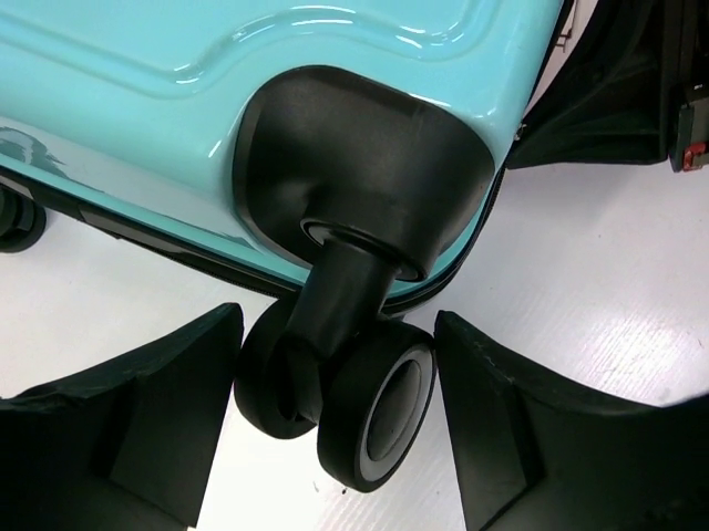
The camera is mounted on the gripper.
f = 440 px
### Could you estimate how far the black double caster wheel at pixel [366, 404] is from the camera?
Approximately 0.119 m.

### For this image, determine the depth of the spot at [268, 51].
Approximately 0.122 m.

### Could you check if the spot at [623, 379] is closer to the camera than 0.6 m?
Yes.

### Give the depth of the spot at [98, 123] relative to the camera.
Approximately 0.127 m.

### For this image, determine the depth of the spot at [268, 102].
Approximately 0.120 m.

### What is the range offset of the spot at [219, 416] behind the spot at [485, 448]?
Approximately 0.037 m.

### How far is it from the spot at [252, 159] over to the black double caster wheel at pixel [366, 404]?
Approximately 0.075 m.

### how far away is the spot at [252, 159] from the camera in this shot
Approximately 0.122 m.

